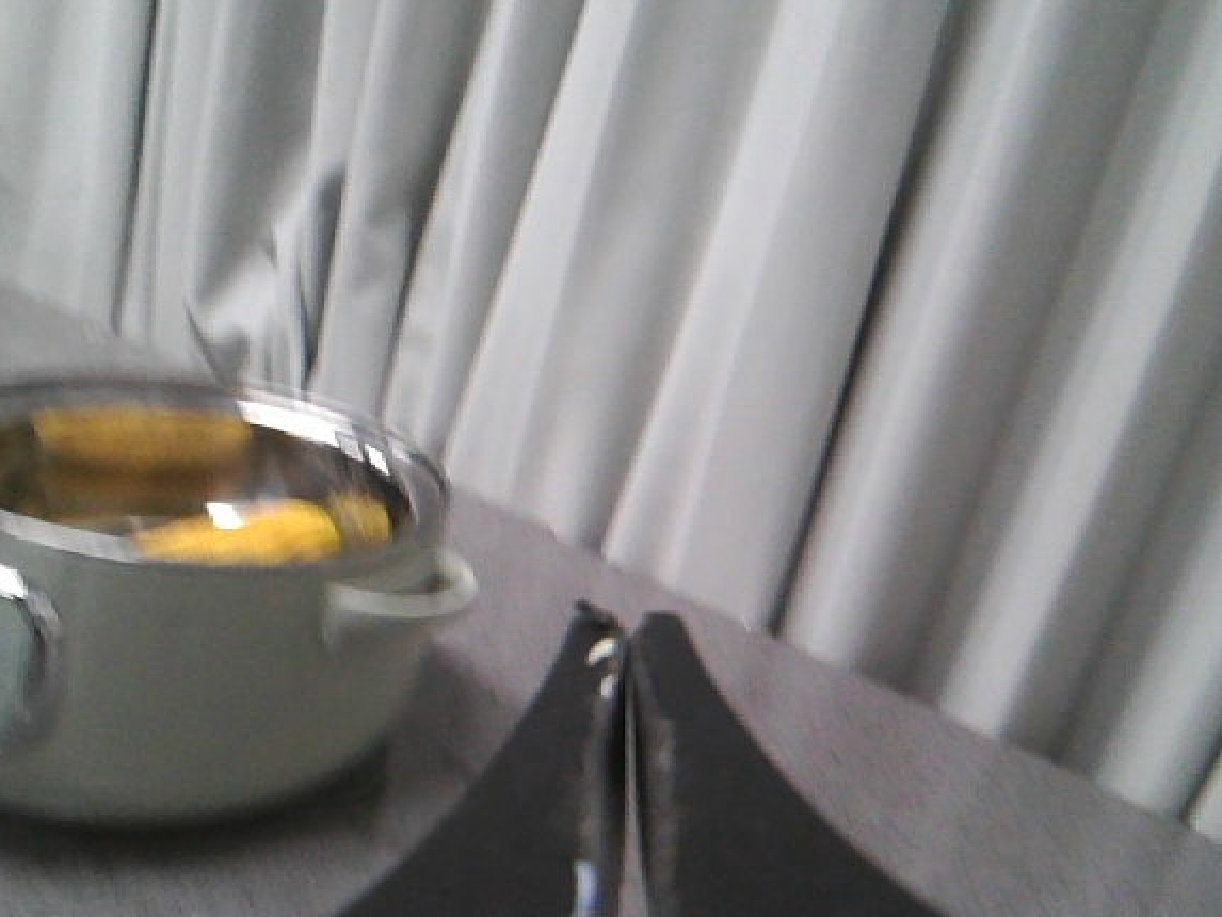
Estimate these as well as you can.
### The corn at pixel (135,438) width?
0.036 m

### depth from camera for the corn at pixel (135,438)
0.571 m

